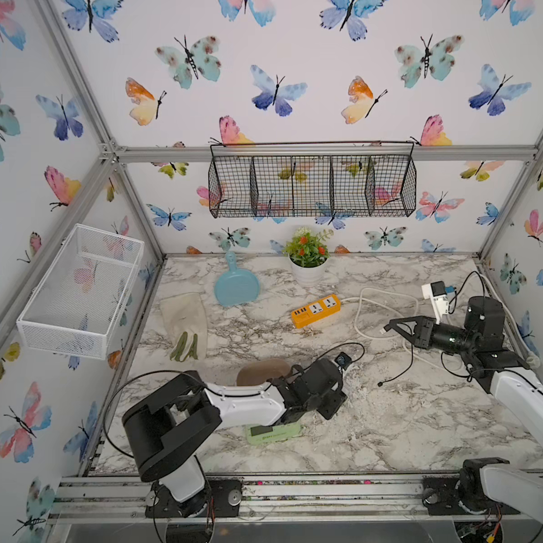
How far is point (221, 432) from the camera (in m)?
0.849
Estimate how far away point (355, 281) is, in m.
1.158
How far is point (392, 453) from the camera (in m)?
0.820
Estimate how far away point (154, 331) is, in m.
1.032
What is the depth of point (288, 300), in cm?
111.4
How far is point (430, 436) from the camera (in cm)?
84.2
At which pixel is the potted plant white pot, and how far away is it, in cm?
(307, 277), 110.3 cm
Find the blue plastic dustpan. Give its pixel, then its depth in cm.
(234, 287), 113.1 cm
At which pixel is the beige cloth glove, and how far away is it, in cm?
(182, 313), 106.4 cm
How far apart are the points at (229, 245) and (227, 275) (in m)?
0.139
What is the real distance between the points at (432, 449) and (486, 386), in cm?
30.9
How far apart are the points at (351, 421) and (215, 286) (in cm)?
59.7
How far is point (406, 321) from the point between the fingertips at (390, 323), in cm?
4.0
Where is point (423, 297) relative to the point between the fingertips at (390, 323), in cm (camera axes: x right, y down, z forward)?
6.2, -6.0, -4.2
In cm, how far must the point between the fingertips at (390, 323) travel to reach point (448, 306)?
13.1
